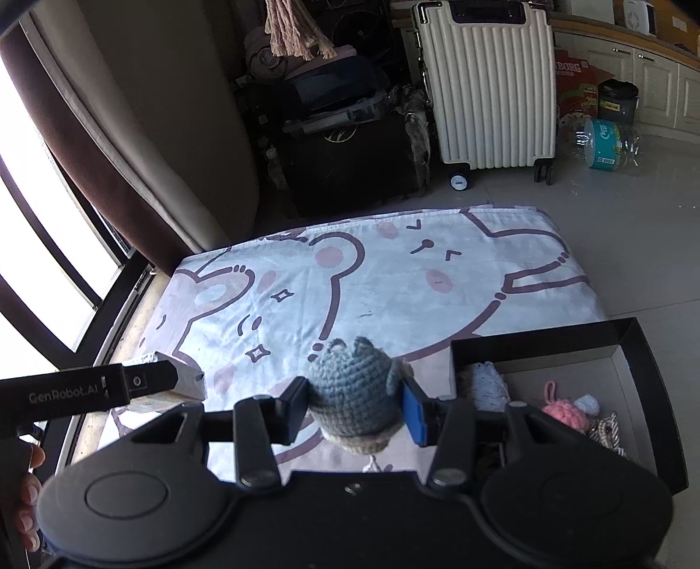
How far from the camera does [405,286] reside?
425 millimetres

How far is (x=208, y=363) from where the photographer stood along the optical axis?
41.7 cm

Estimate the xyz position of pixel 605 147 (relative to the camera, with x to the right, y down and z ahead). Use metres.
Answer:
(0.777, -0.488, 0.709)

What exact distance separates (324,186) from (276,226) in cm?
18.6

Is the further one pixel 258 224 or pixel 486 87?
pixel 258 224

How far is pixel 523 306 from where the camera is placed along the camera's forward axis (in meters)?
0.356

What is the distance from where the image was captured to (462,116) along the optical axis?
2.341ft

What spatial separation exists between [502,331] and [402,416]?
25.9cm

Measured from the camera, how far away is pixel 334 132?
75.0 cm

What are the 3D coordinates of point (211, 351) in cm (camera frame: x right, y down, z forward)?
(-20.8, 6.7, 43.1)

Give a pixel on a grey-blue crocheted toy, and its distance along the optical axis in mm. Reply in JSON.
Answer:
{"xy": [352, 394], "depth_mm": 123}

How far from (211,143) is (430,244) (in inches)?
23.05

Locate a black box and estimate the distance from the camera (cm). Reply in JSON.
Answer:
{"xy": [630, 337], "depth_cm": 24.0}

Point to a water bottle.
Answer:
(608, 140)

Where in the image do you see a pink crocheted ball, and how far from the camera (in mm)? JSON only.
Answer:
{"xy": [565, 412], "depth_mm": 216}

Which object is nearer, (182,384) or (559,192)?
(182,384)

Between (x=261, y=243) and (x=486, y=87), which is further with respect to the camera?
(x=486, y=87)

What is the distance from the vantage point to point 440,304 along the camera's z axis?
38.9 cm

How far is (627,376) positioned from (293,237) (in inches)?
21.07

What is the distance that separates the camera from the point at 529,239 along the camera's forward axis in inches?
16.90

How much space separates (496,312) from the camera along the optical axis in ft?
1.184
